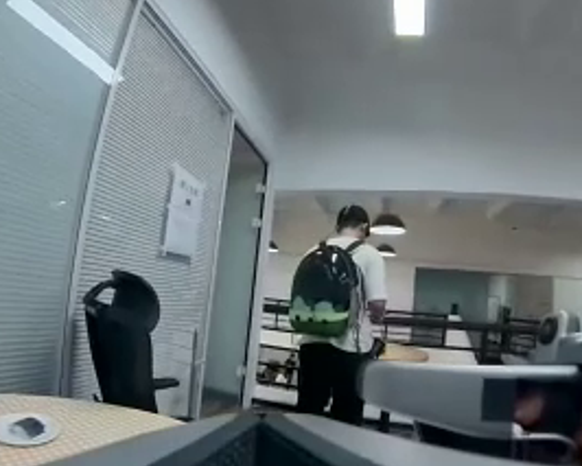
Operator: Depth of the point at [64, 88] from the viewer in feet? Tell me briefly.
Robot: It's about 3.1 feet away.
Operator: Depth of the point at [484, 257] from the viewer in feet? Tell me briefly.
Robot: It's about 15.4 feet away.
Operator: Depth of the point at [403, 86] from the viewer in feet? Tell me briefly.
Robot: It's about 10.0 feet away.
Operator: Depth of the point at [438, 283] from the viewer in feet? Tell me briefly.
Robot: It's about 16.0 feet away.
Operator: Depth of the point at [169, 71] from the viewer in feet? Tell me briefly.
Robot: It's about 5.1 feet away.
